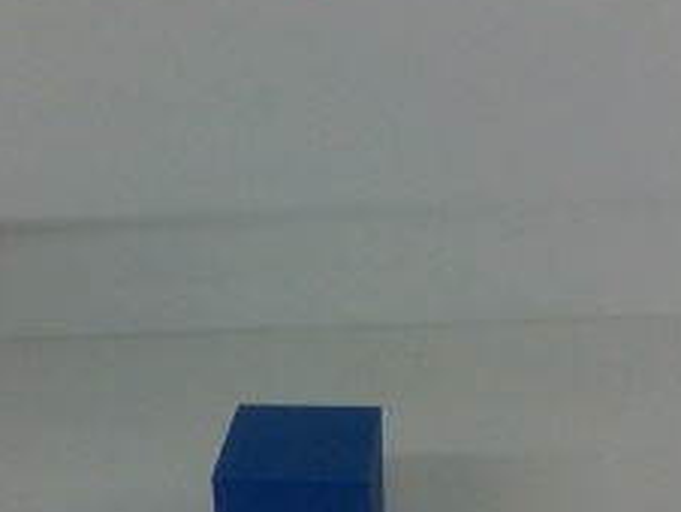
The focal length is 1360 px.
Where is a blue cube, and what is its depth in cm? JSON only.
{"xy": [299, 465], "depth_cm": 42.5}
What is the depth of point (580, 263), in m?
0.637
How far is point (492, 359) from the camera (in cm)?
61.2
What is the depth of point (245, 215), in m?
0.632
